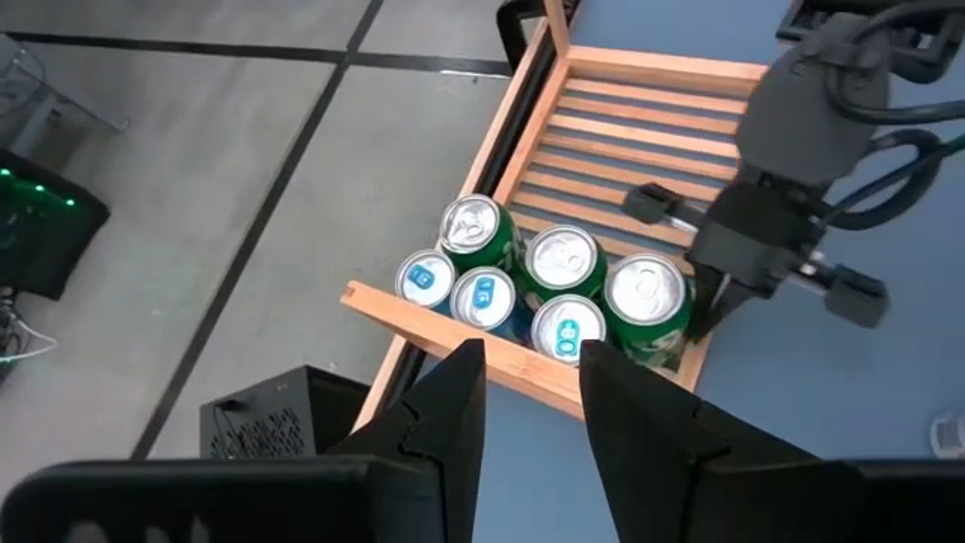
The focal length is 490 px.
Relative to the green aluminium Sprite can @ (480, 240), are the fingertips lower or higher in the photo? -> lower
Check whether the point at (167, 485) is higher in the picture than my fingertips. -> no
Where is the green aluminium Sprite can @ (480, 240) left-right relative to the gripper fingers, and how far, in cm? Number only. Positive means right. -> -1.7
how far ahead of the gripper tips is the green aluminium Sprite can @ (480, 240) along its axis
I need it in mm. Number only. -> 284
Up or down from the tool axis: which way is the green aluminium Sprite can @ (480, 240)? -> down
